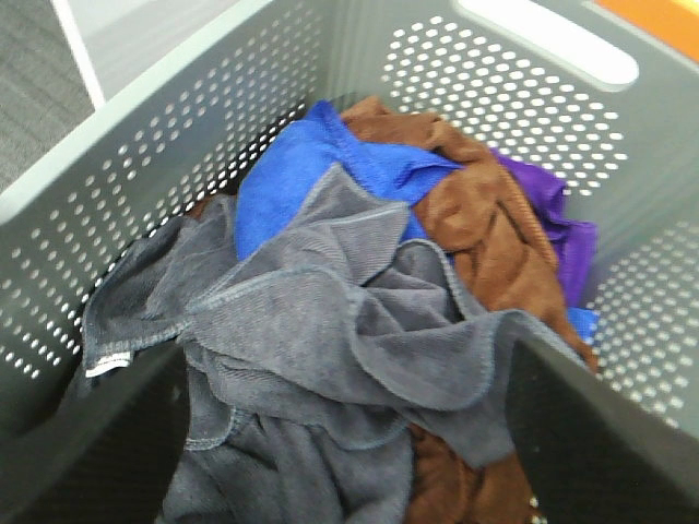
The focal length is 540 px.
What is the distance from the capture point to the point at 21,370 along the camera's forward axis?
0.26 m

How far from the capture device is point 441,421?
251 mm

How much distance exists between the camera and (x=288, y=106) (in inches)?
14.63

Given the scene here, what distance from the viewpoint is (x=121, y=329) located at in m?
0.28

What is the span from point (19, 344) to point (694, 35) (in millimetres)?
357

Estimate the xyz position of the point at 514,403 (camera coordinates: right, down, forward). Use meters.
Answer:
(0.036, 0.036, 0.117)

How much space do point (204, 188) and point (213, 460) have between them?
0.16m

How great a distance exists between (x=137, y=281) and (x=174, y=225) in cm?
3.8

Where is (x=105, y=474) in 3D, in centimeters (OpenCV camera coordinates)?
(-3.6, 3.5, 8.1)

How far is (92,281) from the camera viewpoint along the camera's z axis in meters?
0.27

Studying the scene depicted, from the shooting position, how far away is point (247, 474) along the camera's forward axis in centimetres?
24.9

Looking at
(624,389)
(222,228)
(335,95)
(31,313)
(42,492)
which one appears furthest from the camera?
(335,95)

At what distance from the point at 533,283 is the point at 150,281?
0.711 ft

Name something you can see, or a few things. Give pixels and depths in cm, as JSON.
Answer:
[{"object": "blue cloth", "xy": [289, 176], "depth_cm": 32.5}, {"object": "grey perforated basket", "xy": [132, 186], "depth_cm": 26.4}, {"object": "small white tag", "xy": [107, 364], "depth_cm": 26.9}, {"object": "brown cloth", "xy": [492, 218], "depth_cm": 34.8}, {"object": "towel", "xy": [329, 329], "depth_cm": 24.6}]

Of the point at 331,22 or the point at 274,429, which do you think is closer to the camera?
the point at 274,429

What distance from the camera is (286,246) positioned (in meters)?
0.28

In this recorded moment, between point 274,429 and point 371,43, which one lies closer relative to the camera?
point 274,429

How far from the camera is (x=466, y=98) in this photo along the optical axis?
0.38 metres
